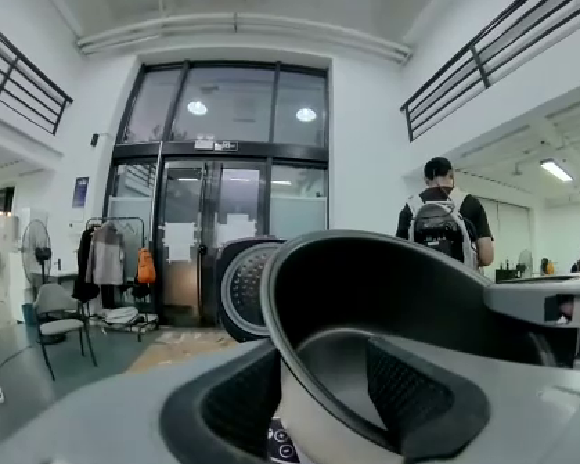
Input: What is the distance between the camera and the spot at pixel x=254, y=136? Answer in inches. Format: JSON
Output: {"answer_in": 121.0}
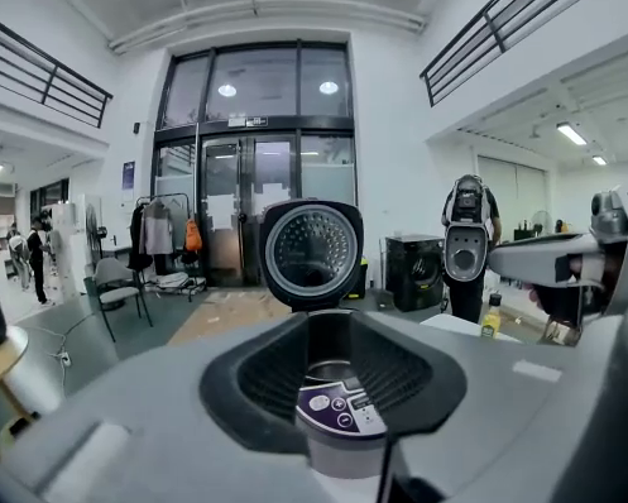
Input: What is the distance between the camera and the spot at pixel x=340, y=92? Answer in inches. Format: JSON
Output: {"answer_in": 99.3}
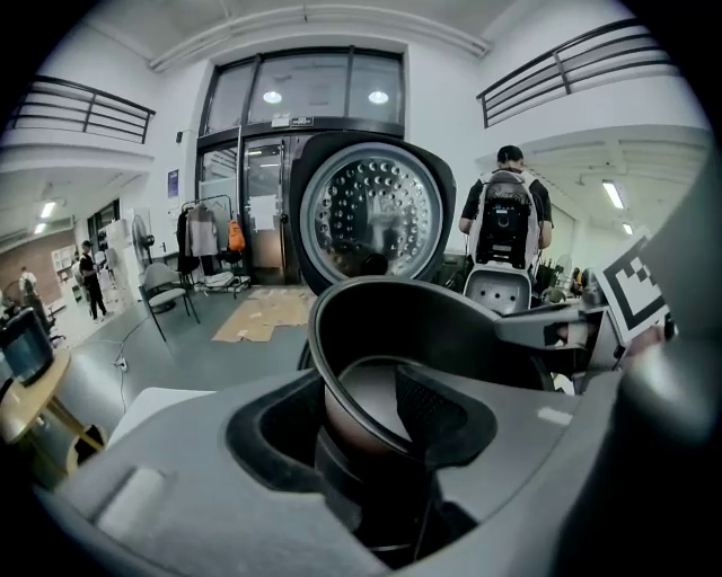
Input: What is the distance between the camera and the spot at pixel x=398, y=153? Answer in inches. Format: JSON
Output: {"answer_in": 7.9}
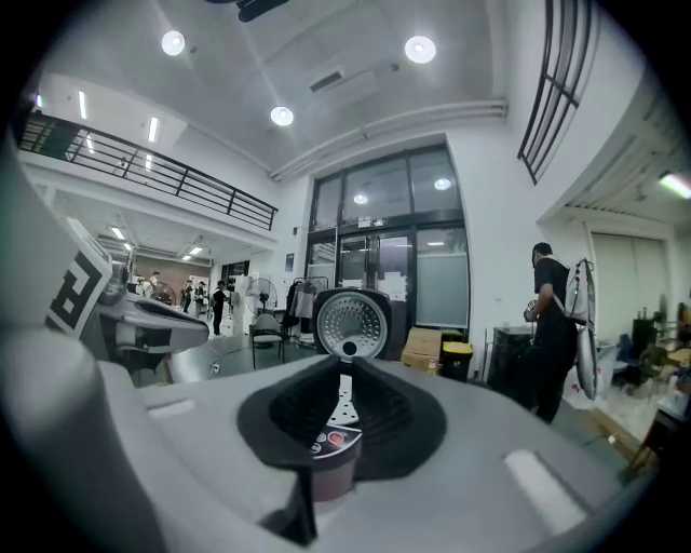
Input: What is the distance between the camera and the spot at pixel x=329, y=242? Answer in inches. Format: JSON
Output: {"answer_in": 148.4}
